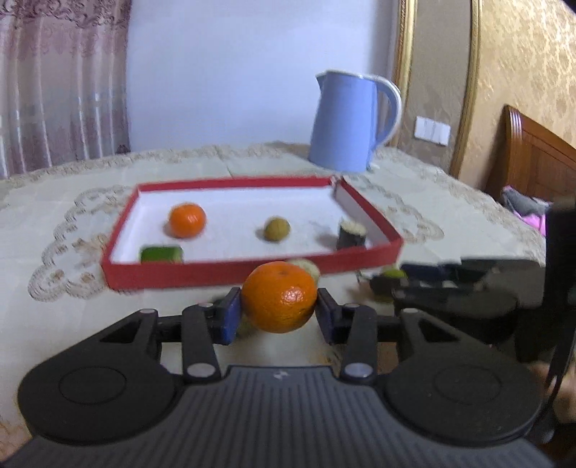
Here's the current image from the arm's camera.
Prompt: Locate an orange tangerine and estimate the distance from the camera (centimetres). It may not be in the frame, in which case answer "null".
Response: (278, 301), 12.9 cm

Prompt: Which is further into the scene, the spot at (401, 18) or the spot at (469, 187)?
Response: The spot at (401, 18)

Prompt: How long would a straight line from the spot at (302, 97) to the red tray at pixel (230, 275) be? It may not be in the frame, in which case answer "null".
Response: 105.9 cm

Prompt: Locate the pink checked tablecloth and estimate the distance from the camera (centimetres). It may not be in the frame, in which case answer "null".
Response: null

